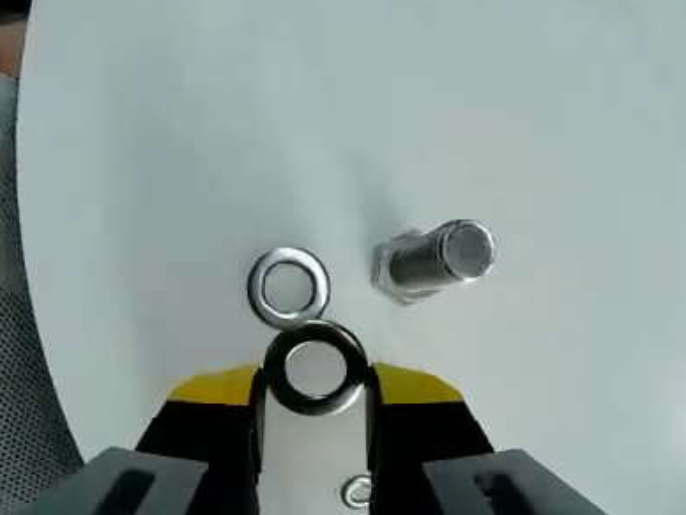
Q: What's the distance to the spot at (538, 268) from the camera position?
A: 0.183 meters.
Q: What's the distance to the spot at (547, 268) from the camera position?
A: 0.184 meters.
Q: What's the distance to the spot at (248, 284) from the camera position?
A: 0.161 meters.
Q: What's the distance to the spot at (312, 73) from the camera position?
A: 0.180 meters.
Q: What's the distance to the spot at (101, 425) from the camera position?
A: 0.143 meters.
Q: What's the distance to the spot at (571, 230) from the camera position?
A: 0.189 meters.
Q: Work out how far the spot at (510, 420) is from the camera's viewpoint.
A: 0.171 meters.
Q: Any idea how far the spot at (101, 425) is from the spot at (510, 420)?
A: 0.206 meters.
